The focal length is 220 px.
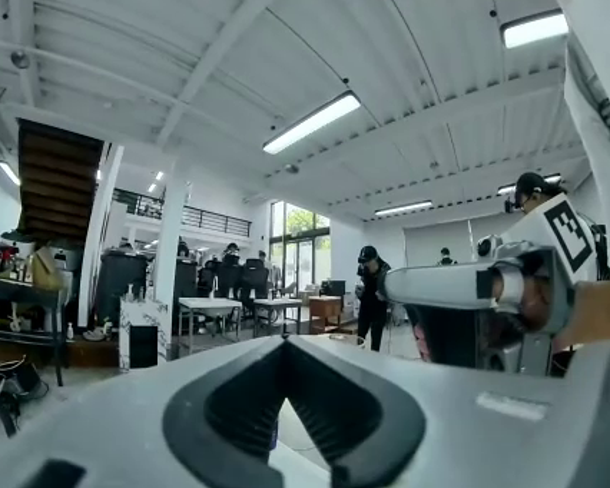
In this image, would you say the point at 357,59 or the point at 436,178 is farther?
the point at 436,178

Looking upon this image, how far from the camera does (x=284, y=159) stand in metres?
3.127

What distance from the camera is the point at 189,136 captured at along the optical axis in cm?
241.9

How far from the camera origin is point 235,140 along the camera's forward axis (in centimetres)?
261.2

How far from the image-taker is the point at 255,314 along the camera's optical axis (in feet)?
10.806

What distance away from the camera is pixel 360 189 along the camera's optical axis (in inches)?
164.93

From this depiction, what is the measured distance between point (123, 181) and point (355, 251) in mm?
6829

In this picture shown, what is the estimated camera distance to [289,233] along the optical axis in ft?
17.848

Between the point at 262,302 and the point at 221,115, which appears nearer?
the point at 221,115

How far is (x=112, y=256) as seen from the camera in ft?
6.376

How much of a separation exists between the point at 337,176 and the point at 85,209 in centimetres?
435.2

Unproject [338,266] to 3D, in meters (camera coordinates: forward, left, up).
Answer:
(5.697, -0.888, -0.603)

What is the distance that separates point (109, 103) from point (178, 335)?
297.7 cm

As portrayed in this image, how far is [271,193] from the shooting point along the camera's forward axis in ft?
12.171

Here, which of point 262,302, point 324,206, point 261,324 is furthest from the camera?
point 324,206

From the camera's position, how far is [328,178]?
3719 mm

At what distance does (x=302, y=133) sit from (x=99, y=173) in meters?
3.109

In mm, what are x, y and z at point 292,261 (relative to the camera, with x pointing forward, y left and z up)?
(5384, 298, -432)

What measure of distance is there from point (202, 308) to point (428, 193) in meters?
4.245

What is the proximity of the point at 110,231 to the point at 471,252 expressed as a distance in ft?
24.294

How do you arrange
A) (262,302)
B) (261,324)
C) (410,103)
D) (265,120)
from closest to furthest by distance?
1. (410,103)
2. (265,120)
3. (262,302)
4. (261,324)

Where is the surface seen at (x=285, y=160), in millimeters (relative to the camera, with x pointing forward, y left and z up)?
(3177, 280, 1283)

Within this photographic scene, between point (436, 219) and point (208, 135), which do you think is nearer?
point (208, 135)
